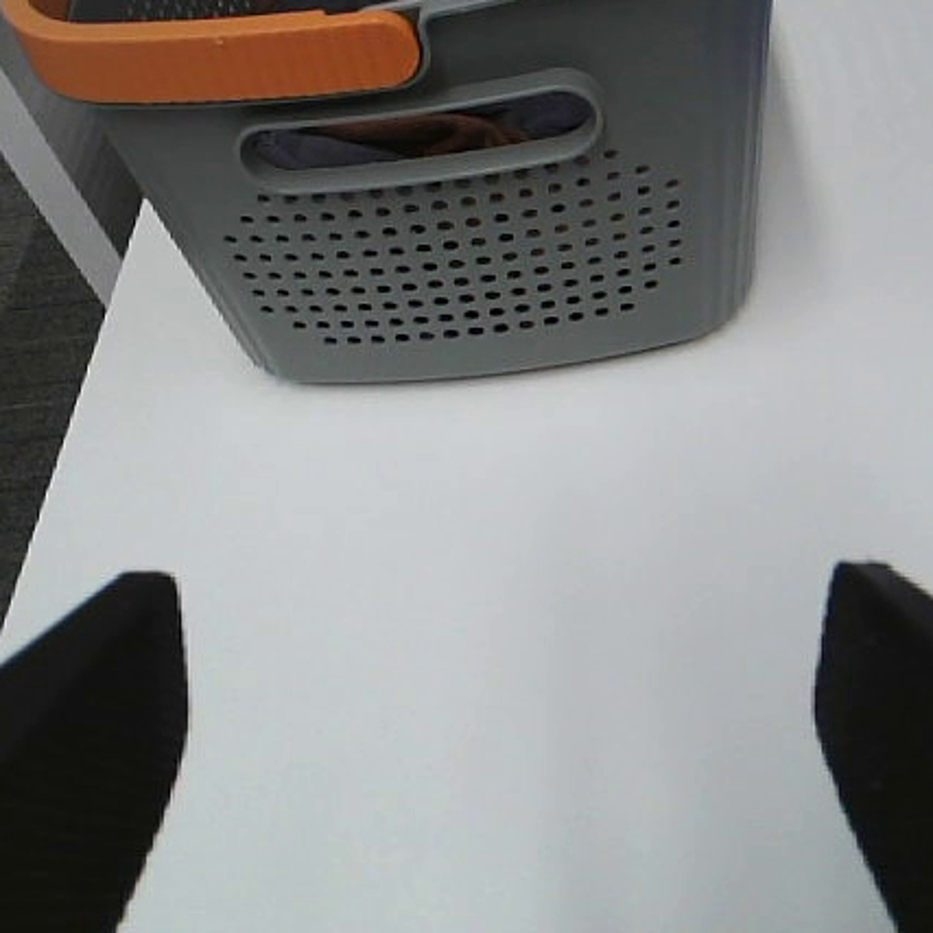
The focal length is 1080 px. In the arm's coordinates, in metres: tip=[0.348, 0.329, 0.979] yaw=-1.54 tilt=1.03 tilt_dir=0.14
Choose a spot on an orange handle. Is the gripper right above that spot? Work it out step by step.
Orange handle: pixel (199, 49)
Where the gripper would land: below the image
Offset right in the image ≈ -0.100 m
Offset up in the image ≈ 0.220 m
Image right, in the arm's axes = (cos(yaw), sin(yaw)) = (cos(-1.54), sin(-1.54)) = (0.031, -1.000)
Image up, in the arm's axes = (-sin(yaw), cos(yaw)) = (1.000, 0.031)
Move = offset right × image right + offset up × image up = -0.100 × (0.031, -1.000) + 0.220 × (1.000, 0.031) = (0.217, 0.107) m
Goal = tip + move = (0.348, 0.329) + (0.217, 0.107) = (0.565, 0.436) m
Distance to move = √(0.217² + 0.107²) = 0.242 m
Lined up (within 0.02 m)? 0.242 ≥ 0.02, so no
